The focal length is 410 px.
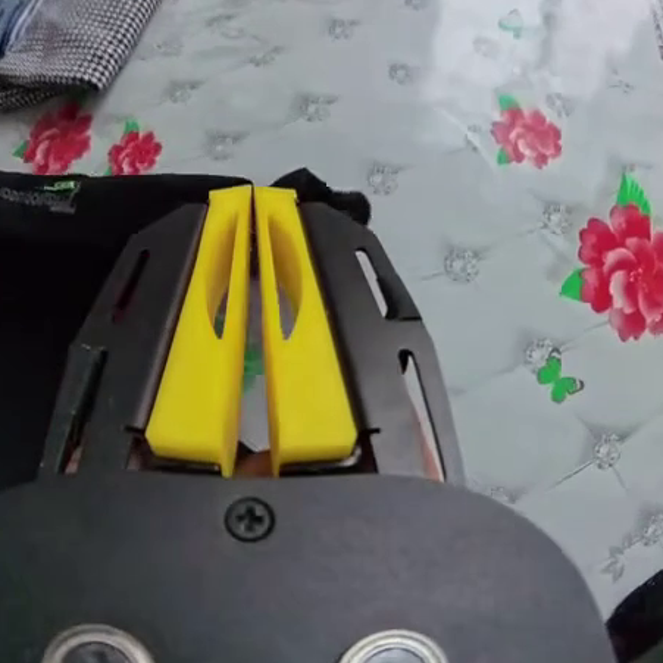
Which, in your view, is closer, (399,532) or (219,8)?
(399,532)

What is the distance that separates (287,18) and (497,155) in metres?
0.316

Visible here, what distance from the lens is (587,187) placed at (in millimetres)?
366

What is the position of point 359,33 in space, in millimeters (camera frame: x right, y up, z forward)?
(50, 344, 407)

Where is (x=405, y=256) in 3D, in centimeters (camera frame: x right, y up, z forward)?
(6.8, 6.6, 37.6)

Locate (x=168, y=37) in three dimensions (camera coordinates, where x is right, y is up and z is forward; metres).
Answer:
(-0.217, 0.401, 0.439)

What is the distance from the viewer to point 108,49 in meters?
0.395

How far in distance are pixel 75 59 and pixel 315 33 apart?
1.069ft

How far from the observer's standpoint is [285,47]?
41.5 cm

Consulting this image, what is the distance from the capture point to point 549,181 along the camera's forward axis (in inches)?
14.57

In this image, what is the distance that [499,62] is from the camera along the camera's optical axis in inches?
15.18

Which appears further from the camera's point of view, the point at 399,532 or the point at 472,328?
the point at 472,328

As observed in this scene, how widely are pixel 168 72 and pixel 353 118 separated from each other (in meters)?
0.263

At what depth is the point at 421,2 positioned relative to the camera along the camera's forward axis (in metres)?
0.403

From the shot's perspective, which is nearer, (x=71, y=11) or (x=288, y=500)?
(x=288, y=500)

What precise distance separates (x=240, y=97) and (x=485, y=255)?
1.047 feet

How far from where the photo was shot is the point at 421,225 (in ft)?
1.239

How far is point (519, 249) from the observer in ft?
1.205

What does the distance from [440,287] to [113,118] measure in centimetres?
44.7

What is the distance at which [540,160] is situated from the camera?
0.373 meters

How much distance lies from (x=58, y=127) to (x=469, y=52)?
0.561 m
